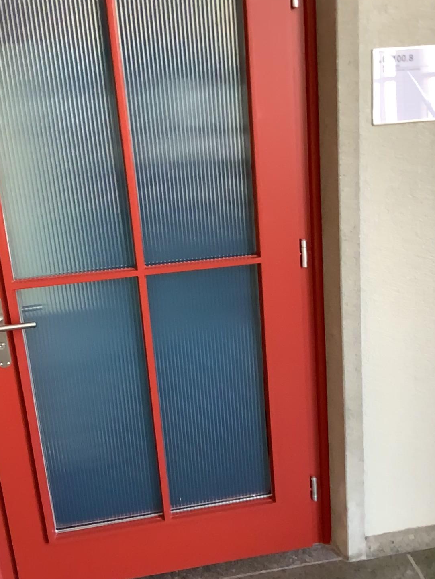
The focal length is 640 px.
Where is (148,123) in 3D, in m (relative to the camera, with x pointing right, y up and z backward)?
(-0.21, 0.49, -1.90)

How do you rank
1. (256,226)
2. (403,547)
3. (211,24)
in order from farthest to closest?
(403,547), (256,226), (211,24)

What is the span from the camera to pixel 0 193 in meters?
2.81

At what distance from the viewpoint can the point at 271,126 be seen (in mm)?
1922

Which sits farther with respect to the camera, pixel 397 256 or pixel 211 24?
pixel 397 256

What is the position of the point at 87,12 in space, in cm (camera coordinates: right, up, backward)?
(-54, 116, -268)

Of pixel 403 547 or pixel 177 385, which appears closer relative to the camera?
pixel 177 385

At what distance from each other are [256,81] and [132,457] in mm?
1263

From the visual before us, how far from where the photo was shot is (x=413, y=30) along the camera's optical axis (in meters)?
1.84

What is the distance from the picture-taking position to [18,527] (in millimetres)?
2162

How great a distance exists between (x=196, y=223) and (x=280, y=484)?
0.98 metres

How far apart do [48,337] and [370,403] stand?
1.08 metres

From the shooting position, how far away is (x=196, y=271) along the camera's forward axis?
6.52 ft

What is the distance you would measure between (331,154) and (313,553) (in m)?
1.42

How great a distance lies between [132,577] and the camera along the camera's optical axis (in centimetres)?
227

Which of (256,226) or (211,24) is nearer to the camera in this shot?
(211,24)

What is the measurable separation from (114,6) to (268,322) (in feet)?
3.47

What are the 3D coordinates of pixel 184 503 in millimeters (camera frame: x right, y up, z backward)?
(-115, -737, -2230)

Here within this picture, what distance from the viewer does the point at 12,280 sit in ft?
6.49

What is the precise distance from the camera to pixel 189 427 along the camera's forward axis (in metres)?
2.14

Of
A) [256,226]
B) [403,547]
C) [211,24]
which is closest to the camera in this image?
[211,24]

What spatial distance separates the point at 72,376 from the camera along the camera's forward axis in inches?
80.2

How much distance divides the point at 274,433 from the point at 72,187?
54.6 inches
